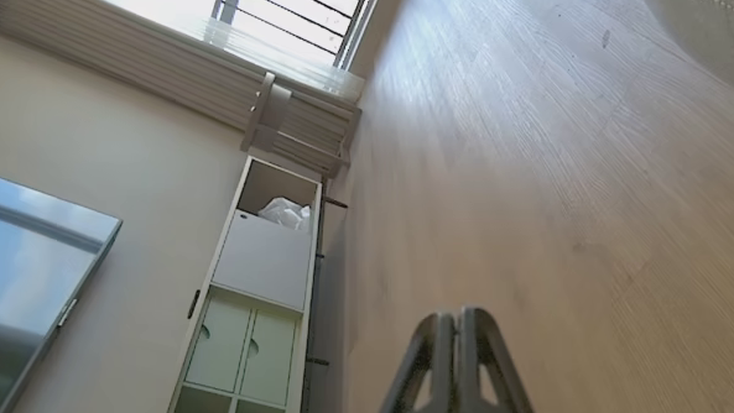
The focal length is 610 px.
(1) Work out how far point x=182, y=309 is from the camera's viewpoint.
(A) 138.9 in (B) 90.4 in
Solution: (B) 90.4 in
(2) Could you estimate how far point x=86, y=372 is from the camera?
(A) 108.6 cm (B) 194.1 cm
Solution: (B) 194.1 cm
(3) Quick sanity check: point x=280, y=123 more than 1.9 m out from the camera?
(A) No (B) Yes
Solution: (B) Yes
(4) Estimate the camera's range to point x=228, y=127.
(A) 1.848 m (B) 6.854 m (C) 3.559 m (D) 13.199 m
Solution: (C) 3.559 m
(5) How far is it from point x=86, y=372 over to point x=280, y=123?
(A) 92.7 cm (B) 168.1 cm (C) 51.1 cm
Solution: (B) 168.1 cm
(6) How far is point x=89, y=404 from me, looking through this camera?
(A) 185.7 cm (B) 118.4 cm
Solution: (A) 185.7 cm
